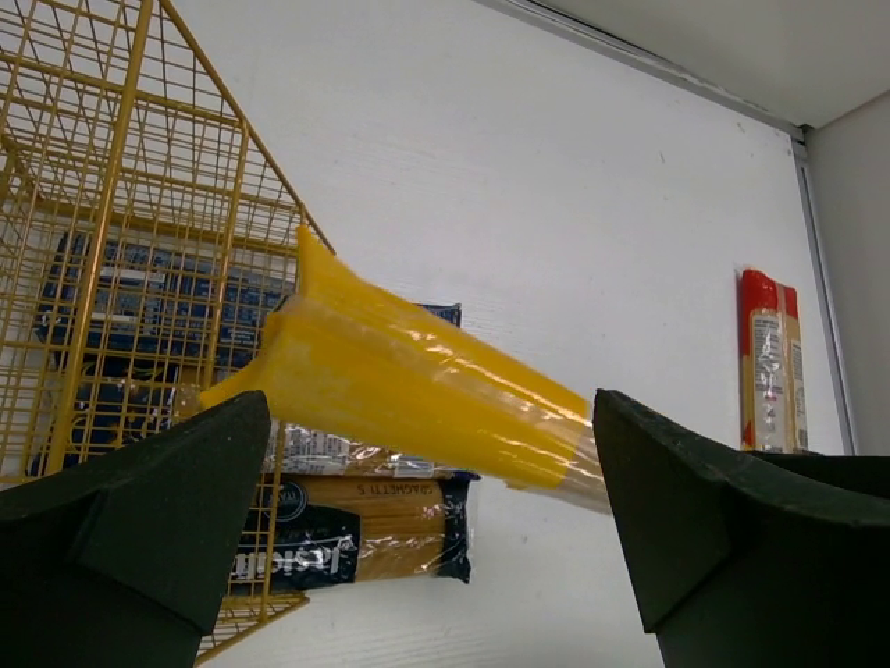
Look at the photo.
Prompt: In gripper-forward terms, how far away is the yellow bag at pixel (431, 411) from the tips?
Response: 2.9 cm

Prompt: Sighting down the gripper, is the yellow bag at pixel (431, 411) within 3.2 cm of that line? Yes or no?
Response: no

